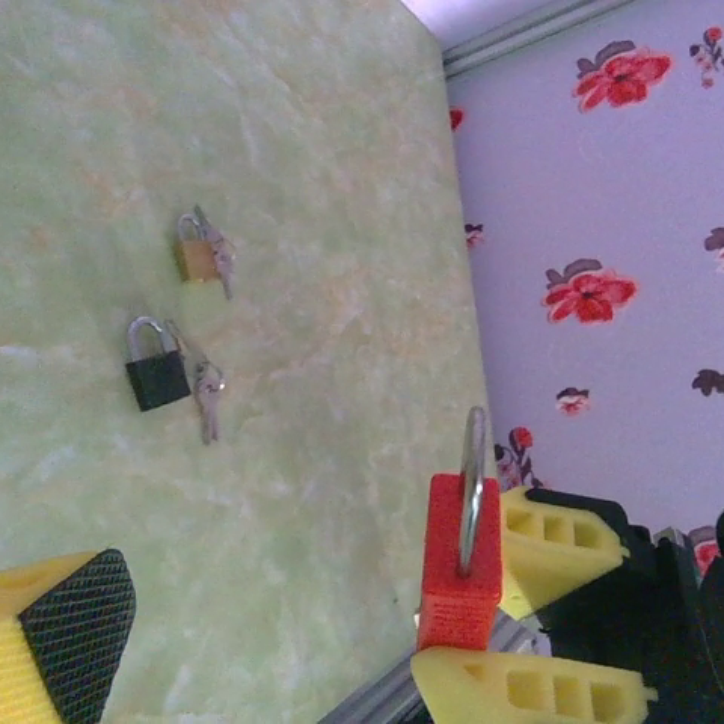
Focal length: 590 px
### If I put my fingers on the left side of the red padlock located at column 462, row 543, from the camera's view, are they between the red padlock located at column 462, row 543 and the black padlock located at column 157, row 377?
yes

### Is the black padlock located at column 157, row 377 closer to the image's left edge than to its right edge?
yes

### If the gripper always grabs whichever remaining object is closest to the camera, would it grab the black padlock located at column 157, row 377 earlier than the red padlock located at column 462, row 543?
no

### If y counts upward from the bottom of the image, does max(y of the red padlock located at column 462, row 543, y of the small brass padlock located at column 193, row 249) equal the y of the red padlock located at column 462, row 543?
no

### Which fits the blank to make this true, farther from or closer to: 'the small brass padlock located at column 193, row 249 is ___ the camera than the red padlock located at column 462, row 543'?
farther from

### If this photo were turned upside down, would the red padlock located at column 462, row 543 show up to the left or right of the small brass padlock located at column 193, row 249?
left

